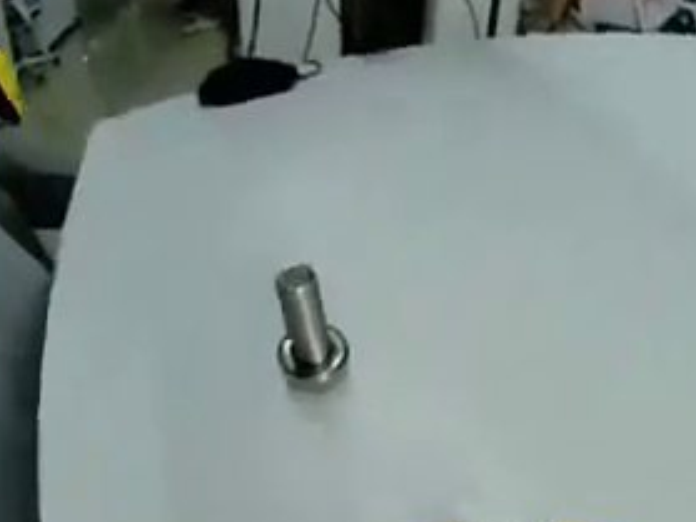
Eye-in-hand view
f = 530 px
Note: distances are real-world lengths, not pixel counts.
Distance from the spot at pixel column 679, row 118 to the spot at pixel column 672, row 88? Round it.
9 centimetres
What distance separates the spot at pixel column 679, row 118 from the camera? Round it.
47 centimetres
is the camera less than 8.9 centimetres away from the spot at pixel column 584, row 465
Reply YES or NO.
NO
